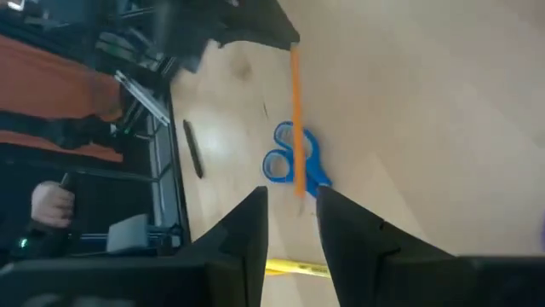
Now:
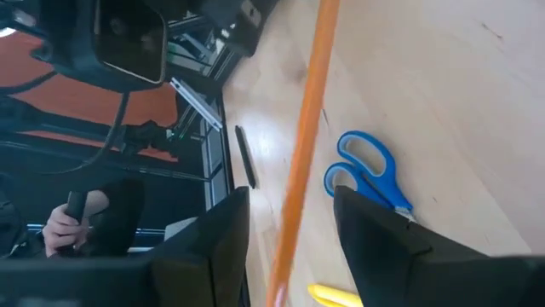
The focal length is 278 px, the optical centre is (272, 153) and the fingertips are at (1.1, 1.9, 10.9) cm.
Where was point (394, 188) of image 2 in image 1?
[318, 168]
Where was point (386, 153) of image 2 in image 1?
[312, 139]
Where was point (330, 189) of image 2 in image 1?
[268, 173]
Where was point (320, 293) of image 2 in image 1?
[268, 265]
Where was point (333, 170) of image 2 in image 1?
[270, 157]
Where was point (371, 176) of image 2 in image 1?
[300, 160]
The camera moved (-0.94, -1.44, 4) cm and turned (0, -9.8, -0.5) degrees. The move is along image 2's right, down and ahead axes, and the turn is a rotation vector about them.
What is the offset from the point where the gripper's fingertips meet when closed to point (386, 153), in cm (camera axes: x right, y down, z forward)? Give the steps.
Match in image 1: (312, 139)
Lens distortion: small
Corrected for the turn = (312, 139) rotated by (0, 9.8, 0.5) degrees = (362, 139)
Shift in x = 362 - 386 = -24 px
Pixels from centre = 362 - 272 = 90 px
Depth = (focal length * move right - pixels from centre * move ahead) / shift = (278 * (-0.94) - 90 * 4) / (-24) = (-261.32 - 360) / (-24) = -621.32 / (-24) = 25.9 cm
Right of the camera = (x - centre x) * depth / focal length = (386 - 272) * 25.9 / 278 = 10.6 cm
Down from the camera = (y - centre y) * depth / focal length = (153 - 153) * 25.9 / 278 = 0.0 cm
From the fingertips = (right, down, depth) - fingertips = (10.6, 0.0, 25.9) - (1.1, 1.9, 10.9) = (9.5, -1.9, 15.0) cm
Would the fingertips close on that exact spot? no
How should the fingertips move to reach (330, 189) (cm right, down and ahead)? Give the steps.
Match in image 1: (268, 173)
Lens distortion: small
Corrected for the turn = (268, 173) rotated by (0, 9.8, 0.5) degrees = (316, 173)
Shift in y = 173 - 189 = -16 px
Pixels from centre = 173 - 153 = 20 px
Depth = (focal length * move down - pixels from centre * move ahead) / shift = (278 * (-1.44) - 20 * 4) / (-16) = (-400.32 - 80) / (-16) = -480.32 / (-16) = 30.0 cm
Right of the camera = (x - centre x) * depth / focal length = (330 - 272) * 30.0 / 278 = 6.3 cm
Down from the camera = (y - centre y) * depth / focal length = (189 - 153) * 30.0 / 278 = 3.9 cm
From the fingertips = (right, down, depth) - fingertips = (6.3, 3.9, 30.0) - (1.1, 1.9, 10.9) = (5.2, 2.0, 19.1) cm
Would the fingertips close on that exact spot? no
